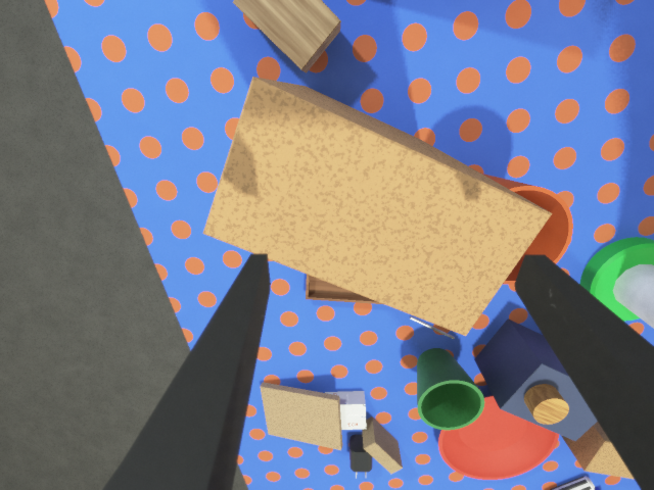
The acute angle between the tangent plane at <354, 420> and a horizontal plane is 0°.
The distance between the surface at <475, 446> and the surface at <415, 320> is 222 mm.
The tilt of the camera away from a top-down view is 23°.
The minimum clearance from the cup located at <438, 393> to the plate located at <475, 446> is 33 mm.
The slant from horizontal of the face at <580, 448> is 90°.
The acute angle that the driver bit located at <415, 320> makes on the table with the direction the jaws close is 27°.
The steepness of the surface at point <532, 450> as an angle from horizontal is 35°.
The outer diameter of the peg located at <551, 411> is 32 mm.
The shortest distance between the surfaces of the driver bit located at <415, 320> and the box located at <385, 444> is 150 mm.
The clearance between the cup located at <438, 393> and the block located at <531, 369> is 12 mm.
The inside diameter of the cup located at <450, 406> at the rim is 61 mm.
